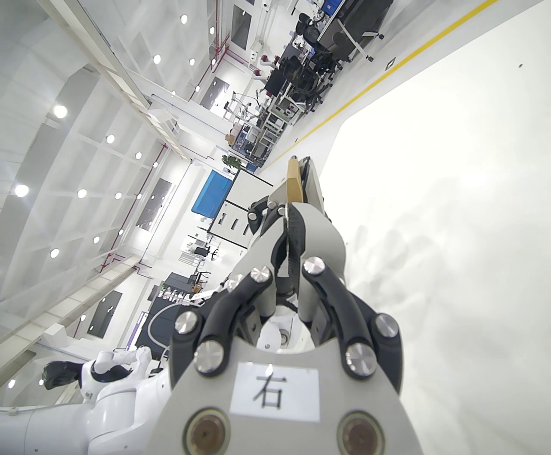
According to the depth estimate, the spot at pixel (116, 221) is 4.95 m from the camera.
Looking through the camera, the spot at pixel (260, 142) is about 4.87 m away.
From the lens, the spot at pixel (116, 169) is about 4.34 m away.
